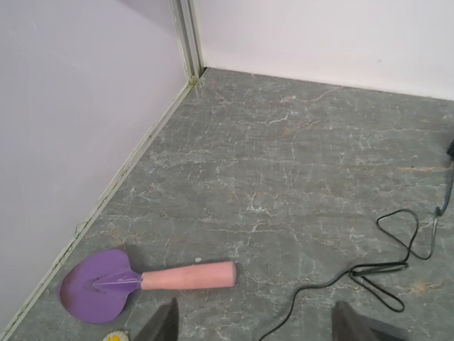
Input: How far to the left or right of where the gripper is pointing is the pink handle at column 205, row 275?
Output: left: 4.4 cm
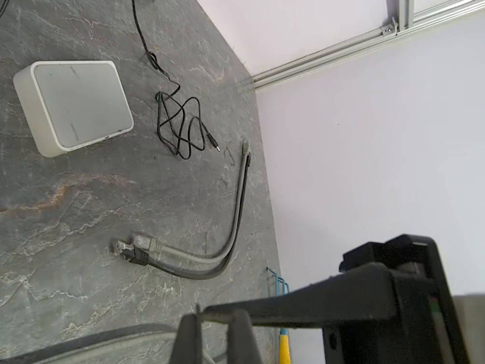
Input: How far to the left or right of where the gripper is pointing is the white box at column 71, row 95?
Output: left: 11.1 cm
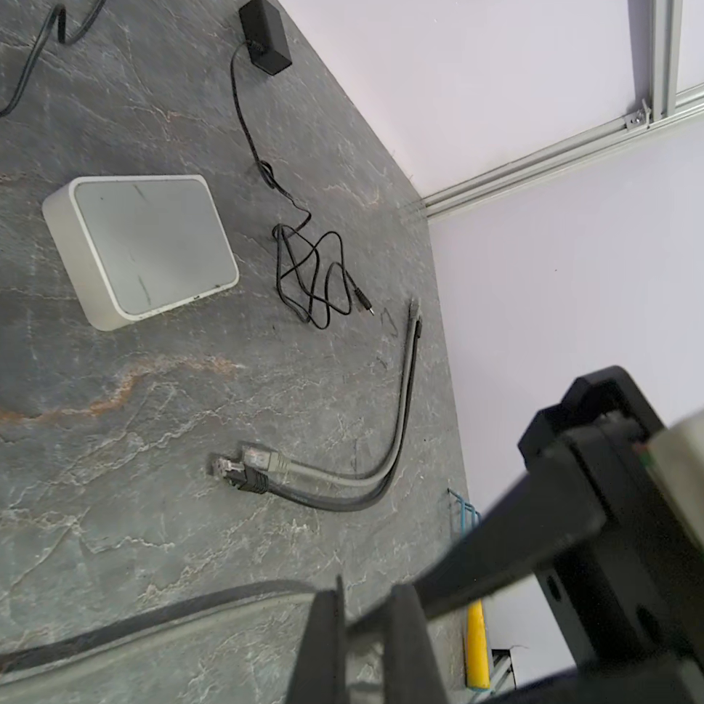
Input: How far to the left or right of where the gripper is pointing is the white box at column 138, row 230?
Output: left: 11.2 cm
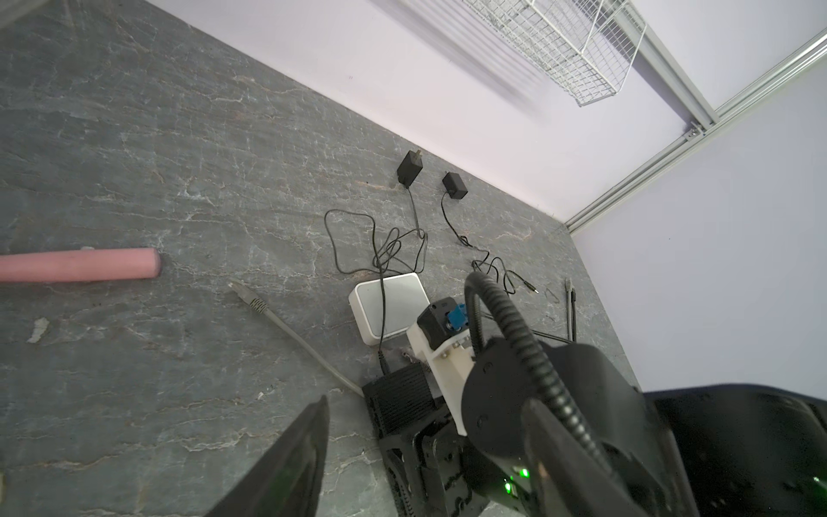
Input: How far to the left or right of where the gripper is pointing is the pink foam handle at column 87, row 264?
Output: left: 25.9 cm
